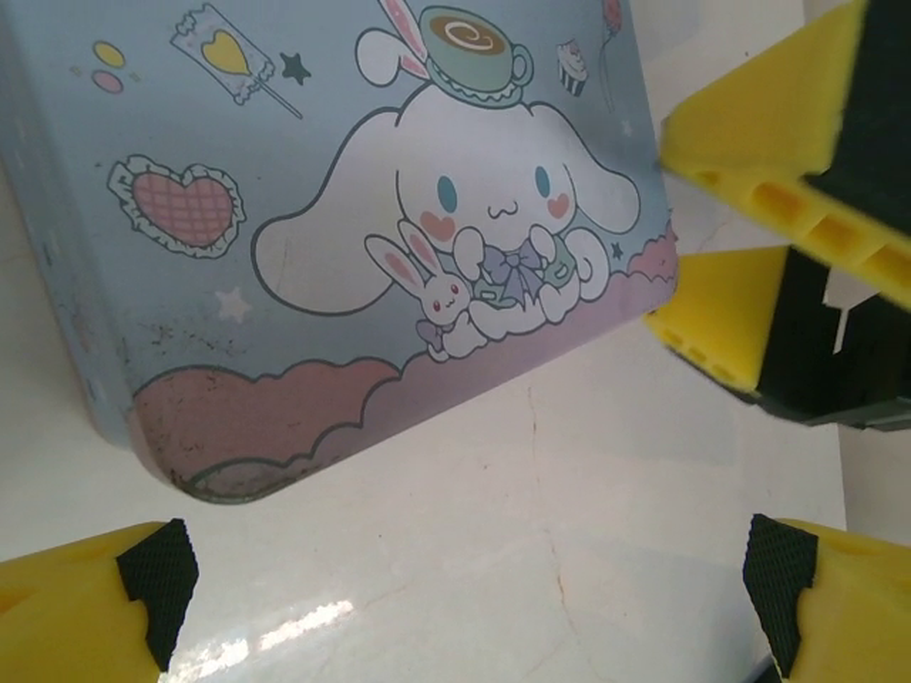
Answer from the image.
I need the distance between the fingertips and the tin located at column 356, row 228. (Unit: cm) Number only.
6.3
